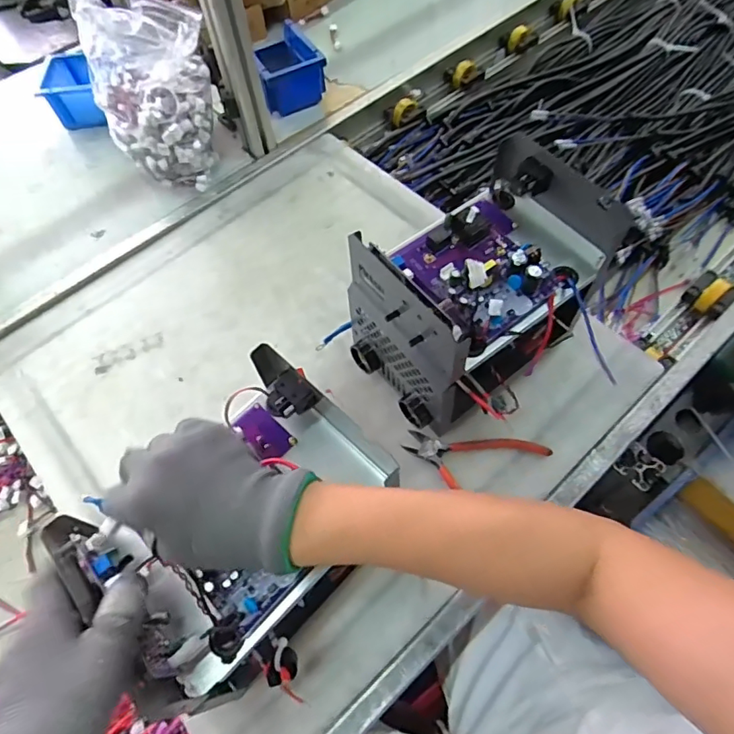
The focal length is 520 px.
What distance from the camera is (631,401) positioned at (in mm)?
562

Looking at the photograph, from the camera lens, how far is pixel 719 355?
572mm

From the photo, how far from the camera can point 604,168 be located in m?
0.798

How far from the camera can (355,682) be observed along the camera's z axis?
0.477 m

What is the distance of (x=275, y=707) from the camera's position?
46.9cm

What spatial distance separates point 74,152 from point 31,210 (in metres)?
0.136

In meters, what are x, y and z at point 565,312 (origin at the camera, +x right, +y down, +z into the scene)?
(0.220, -0.061, 0.583)

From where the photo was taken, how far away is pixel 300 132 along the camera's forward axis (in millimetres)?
812

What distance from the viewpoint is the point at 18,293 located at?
69.2 cm

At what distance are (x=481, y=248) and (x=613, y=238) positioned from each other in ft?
0.378

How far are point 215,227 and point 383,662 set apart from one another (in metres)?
0.582

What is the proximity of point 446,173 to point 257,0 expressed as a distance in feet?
1.524

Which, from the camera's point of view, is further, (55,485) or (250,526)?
(55,485)

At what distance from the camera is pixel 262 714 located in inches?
18.33

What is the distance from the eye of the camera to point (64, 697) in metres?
0.269

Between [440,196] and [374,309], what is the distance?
353 mm

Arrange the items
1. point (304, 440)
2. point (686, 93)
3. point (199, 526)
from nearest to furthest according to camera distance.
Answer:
point (199, 526), point (304, 440), point (686, 93)

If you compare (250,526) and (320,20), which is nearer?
(250,526)

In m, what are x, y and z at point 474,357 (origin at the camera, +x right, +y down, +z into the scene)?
(0.093, -0.008, 0.459)

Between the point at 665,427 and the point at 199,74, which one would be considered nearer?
the point at 665,427

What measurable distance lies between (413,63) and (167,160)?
45.6cm

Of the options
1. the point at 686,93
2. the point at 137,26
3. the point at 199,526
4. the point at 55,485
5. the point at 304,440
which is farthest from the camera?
the point at 686,93

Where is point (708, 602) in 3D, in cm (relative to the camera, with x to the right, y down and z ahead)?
(17.5, 12.1, 27.0)
